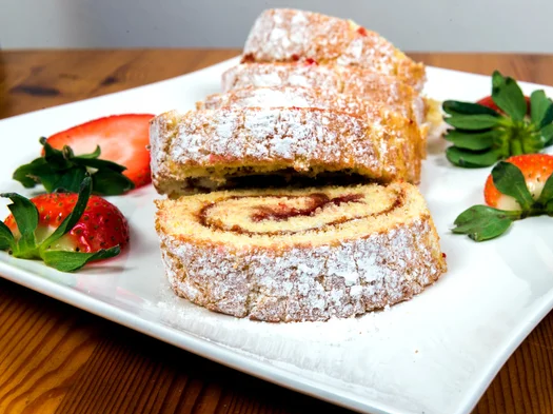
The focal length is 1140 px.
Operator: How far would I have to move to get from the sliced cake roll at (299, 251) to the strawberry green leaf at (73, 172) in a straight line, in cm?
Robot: ~11.6 cm.
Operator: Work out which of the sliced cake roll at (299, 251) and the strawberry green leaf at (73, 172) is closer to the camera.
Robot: The sliced cake roll.
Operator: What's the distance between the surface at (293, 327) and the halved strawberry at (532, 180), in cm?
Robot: ~10.9 cm.
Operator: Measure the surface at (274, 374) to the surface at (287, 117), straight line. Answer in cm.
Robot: ~9.7 cm.
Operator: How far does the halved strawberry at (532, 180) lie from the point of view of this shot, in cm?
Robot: ~37.2 cm.
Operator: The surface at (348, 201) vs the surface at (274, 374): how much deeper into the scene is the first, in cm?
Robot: ~6.8 cm.
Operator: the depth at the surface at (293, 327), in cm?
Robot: ~30.7 cm.
